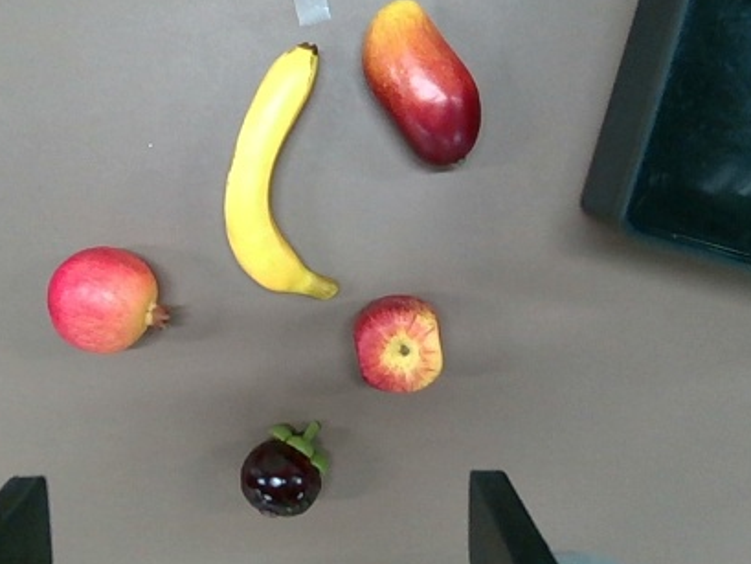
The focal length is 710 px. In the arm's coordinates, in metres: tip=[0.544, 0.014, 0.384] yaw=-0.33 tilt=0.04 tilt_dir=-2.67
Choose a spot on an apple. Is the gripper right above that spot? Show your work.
Apple: at (399, 342)
Where the gripper would land: (311, 240)
Offset right in the picture ~ 0.061 m
Offset up in the picture ~ -0.065 m
Picture right, in the arm's axes = (cos(yaw), sin(yaw)) = (cos(-0.33), sin(-0.33)) = (0.946, -0.324)
Picture up, in the arm's axes = (-sin(yaw), cos(yaw)) = (0.324, 0.946)
Move = offset right * picture right + offset up * picture up = 0.061 * (0.946, -0.324) + (-0.065) * (0.324, 0.946) = (0.037, -0.081) m
New position = tip + move = (0.544, 0.014) + (0.037, -0.081) = (0.581, -0.067) m
Distance to move = sqrt(0.037**2 + (-0.081)**2) = 0.089 m
Lined up (within 0.02 m)? 0.089 >= 0.02, so no
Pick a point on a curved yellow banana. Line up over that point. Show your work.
Curved yellow banana: at (263, 254)
Where the gripper would land: (311, 240)
Offset right in the picture ~ -0.035 m
Offset up in the picture ~ -0.006 m
Picture right, in the arm's axes = (cos(yaw), sin(yaw)) = (cos(-0.33), sin(-0.33)) = (0.946, -0.324)
Picture up, in the arm's axes = (-sin(yaw), cos(yaw)) = (0.324, 0.946)
Move = offset right * picture right + offset up * picture up = -0.035 * (0.946, -0.324) + (-0.006) * (0.324, 0.946) = (-0.035, 0.006) m
New position = tip + move = (0.544, 0.014) + (-0.035, 0.006) = (0.509, 0.020) m
Distance to move = sqrt((-0.035)**2 + 0.006**2) = 0.036 m
Lined up to begin with (within 0.02 m)? 0.036 >= 0.02, so no
